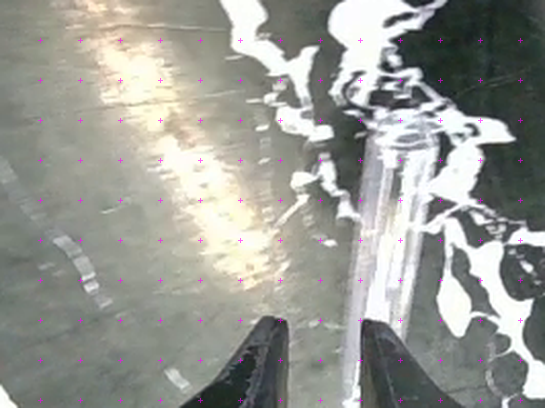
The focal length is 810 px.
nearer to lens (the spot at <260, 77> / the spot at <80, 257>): spot at <260, 77>
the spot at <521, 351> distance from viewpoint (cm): 17.9
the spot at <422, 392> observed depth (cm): 10.2
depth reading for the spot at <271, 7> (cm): 15.0
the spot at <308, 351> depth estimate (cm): 18.7
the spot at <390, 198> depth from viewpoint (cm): 16.5
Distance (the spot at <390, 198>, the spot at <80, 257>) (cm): 7.0
